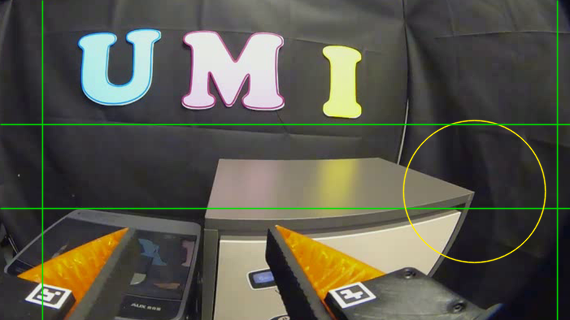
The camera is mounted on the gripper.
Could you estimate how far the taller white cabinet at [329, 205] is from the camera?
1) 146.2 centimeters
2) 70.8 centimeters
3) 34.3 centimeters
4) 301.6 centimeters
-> 3
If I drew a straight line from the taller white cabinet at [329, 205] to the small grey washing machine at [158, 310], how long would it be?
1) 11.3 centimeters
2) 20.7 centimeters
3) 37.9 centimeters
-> 3
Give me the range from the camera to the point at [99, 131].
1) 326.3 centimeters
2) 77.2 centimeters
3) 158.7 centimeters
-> 2
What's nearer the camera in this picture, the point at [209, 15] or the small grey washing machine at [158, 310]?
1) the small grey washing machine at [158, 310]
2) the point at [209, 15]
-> 1
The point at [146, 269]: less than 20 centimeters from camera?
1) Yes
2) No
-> 2
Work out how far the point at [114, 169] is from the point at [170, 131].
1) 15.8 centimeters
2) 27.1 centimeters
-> 2
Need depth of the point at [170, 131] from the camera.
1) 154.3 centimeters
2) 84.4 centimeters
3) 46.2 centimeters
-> 2
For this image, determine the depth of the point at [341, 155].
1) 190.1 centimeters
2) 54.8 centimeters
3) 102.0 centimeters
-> 3
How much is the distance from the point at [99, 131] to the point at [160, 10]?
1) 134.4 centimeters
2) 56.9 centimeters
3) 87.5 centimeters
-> 2
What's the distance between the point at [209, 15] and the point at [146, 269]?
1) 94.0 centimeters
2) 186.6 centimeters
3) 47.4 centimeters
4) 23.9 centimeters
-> 1
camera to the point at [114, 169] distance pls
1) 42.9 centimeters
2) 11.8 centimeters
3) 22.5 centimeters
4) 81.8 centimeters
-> 4
